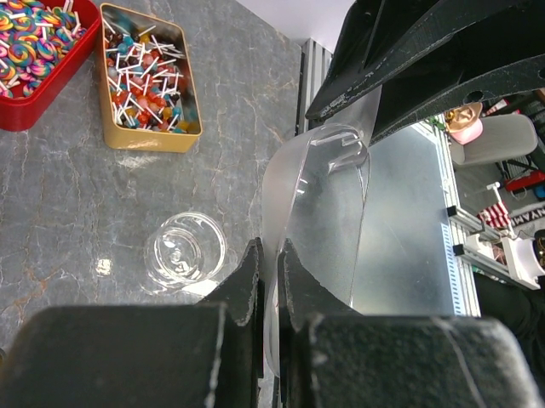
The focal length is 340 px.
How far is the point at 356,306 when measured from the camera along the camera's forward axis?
23.11 inches

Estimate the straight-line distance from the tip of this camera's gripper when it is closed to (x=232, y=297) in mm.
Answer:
66

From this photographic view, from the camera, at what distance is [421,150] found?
94.6 cm

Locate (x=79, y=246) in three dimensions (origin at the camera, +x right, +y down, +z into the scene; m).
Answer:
(-0.219, 0.046, 0.366)

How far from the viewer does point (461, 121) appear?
1962 millimetres

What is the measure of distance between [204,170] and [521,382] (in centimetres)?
49.0

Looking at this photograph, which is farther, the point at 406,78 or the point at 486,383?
the point at 406,78

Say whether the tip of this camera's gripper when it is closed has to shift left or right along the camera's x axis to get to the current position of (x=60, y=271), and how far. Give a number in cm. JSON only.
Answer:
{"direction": "left", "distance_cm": 22.7}

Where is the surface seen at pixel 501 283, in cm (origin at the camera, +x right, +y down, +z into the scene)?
(63.4, 22.2, 93.6)

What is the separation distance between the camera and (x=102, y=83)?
41.9 centimetres

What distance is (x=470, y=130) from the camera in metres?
2.032

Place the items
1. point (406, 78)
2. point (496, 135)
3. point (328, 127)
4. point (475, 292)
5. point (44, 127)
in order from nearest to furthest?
point (328, 127), point (406, 78), point (44, 127), point (475, 292), point (496, 135)

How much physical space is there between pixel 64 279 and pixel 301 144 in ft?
1.061

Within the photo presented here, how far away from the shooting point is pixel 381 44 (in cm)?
17.7

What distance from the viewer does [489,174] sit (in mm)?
3142

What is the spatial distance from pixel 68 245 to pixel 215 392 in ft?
1.288

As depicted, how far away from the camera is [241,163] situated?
0.545m

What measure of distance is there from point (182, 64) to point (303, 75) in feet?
1.088

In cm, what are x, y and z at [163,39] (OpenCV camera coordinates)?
(-17.3, -25.4, 50.5)

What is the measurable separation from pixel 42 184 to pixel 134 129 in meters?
0.117

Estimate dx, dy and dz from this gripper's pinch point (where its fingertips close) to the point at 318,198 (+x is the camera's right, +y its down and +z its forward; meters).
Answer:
(0.021, -0.022, 0.011)

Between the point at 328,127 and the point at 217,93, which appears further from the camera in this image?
the point at 217,93

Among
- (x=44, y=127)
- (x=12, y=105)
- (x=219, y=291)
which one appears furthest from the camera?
(x=44, y=127)

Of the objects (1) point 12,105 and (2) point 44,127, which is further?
(2) point 44,127

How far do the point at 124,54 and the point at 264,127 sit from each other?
24.7 centimetres

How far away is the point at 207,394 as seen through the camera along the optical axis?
32 mm

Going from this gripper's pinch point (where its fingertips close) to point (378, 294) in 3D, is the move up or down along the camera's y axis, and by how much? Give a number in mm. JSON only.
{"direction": "down", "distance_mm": 151}
